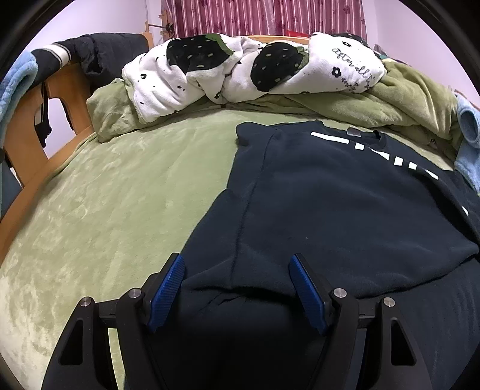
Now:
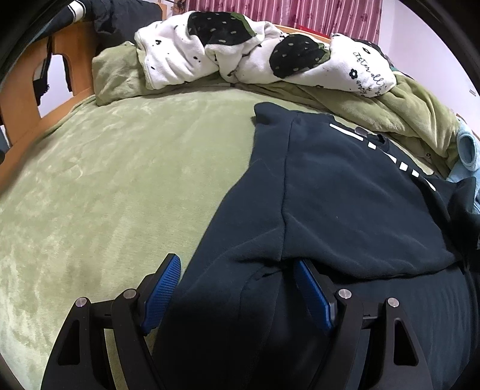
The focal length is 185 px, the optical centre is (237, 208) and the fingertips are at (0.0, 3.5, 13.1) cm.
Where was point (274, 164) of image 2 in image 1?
[244, 190]
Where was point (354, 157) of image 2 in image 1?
[337, 164]
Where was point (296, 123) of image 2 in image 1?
[275, 139]
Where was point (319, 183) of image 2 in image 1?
[288, 204]
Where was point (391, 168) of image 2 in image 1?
[384, 166]
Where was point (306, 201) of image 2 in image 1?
[268, 224]
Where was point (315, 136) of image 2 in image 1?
[292, 150]
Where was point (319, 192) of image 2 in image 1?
[288, 214]
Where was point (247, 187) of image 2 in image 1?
[213, 217]
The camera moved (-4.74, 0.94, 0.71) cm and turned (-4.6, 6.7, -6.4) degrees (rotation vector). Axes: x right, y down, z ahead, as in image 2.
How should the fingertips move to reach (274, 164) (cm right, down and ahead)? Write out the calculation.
Same point in image 1: (244, 190)
Lens distortion: small
With the camera's turn undone = (244, 190) rotated by (4.6, -6.7, 6.4) degrees = (225, 175)
Disparity in x = 225 - 274 = -49 px
Pixels from centre = 225 - 237 = -12 px
Depth = (focal length × move right - pixels from centre × move ahead) / disparity = (185 × (-4.74) - (-12) × 0.71) / (-49) = (-876.9 - (-8.52)) / (-49) = -868.38 / (-49) = 17.7 cm
Right of the camera ≈ 3.7 cm
Down from the camera ≈ -4.4 cm
From the fingertips = (right, down, depth) - fingertips = (3.7, -4.4, 17.7) - (0.0, 3.5, 13.1) = (3.7, -7.9, 4.6) cm
Is that point where the fingertips would close? no
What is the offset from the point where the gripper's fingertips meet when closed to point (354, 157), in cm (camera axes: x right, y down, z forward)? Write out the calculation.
Same point in image 1: (337, 164)
Lens distortion: too large to triangulate
Estimated depth ≈ 18.9 cm
Right of the camera ≈ 14.6 cm
Down from the camera ≈ -6.4 cm
From the fingertips = (right, down, depth) - fingertips = (14.6, -6.4, 18.9) - (0.0, 3.5, 13.1) = (14.6, -9.9, 5.8) cm
Is that point where the fingertips would close? no
